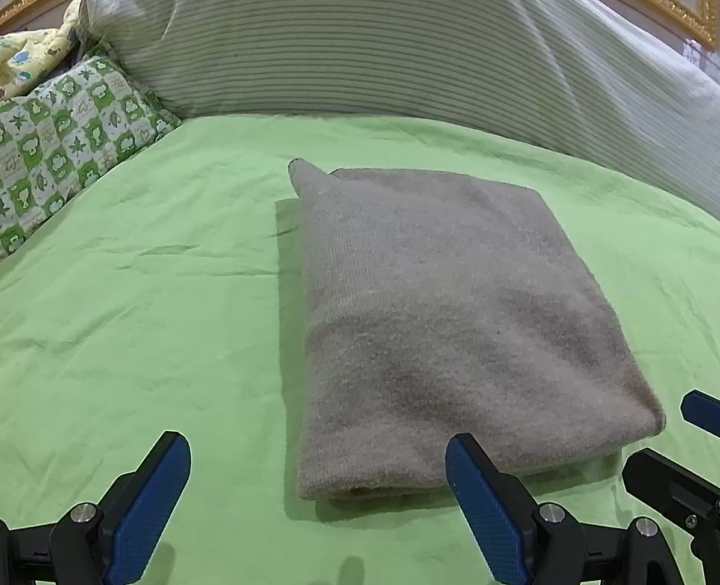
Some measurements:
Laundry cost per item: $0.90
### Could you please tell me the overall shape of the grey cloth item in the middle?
It is roughly rectangular.

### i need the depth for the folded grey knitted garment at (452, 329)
Approximately 18.4 cm

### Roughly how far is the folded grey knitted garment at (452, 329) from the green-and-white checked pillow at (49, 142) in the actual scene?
Approximately 51.6 cm

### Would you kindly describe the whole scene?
A greyish-brown piece of soft fabric lies neatly folded on a light green sheet, with black and blue gripper fingers along the bottom of the view. Behind it is a long surface covered in pale striped cloth. A green-and-white patterned pillow and some yellow printed fabric are at the upper left.

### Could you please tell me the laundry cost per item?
The laundry cost is $0.90 per item.

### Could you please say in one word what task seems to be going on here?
Folding

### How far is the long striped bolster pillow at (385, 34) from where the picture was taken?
Approximately 40.4 cm

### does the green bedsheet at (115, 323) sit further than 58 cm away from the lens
No

